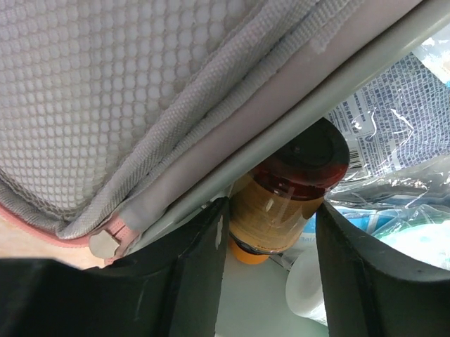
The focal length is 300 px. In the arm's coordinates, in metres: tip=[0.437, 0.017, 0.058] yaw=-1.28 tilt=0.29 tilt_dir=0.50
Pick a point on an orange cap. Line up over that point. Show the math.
Orange cap: at (251, 259)
Going straight down, the gripper lands at: (270, 207)
Offset right in the picture ≈ -0.012 m
Offset up in the picture ≈ -0.048 m
Picture right, in the arm's axes = (cos(yaw), sin(yaw)) = (cos(-1.28), sin(-1.28)) = (0.287, -0.958)
Picture up, in the arm's axes = (-sin(yaw), cos(yaw)) = (0.958, 0.287)
Move = offset right · picture right + offset up · picture up = -0.012 · (0.287, -0.958) + (-0.048) · (0.958, 0.287) = (-0.049, -0.002) m
Goal = tip + move = (0.437, 0.017) + (-0.049, -0.002) = (0.388, 0.015) m
Distance to move = √((-0.049)² + (-0.002)²) = 0.049 m
Lined up before the move (within 0.02 m)? 0.049 ≥ 0.02, so no
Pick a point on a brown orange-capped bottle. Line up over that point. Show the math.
Brown orange-capped bottle: at (276, 200)
Going straight down, the gripper lands at: (270, 207)
Offset right in the picture ≈ 0.004 m
Offset up in the picture ≈ 0.019 m
Picture right, in the arm's axes = (cos(yaw), sin(yaw)) = (cos(-1.28), sin(-1.28)) = (0.287, -0.958)
Picture up, in the arm's axes = (-sin(yaw), cos(yaw)) = (0.958, 0.287)
Move = offset right · picture right + offset up · picture up = 0.004 · (0.287, -0.958) + 0.019 · (0.958, 0.287) = (0.019, 0.002) m
Goal = tip + move = (0.437, 0.017) + (0.019, 0.002) = (0.456, 0.019) m
Distance to move = √(0.019² + 0.002²) = 0.019 m
Lined up before the move (within 0.02 m)? 0.019 < 0.02, so yes
